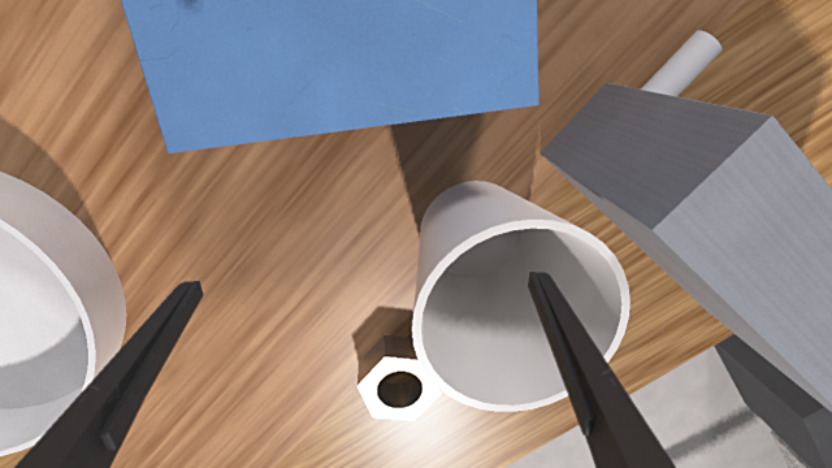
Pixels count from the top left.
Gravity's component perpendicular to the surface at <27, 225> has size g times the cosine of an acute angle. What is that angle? roughly 90°
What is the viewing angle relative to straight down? roughly 22°
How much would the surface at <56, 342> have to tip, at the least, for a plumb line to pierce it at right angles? roughly 0°
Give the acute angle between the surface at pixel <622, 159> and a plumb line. roughly 0°
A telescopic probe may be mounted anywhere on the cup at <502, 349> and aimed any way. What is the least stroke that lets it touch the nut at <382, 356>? roughly 0.037 m
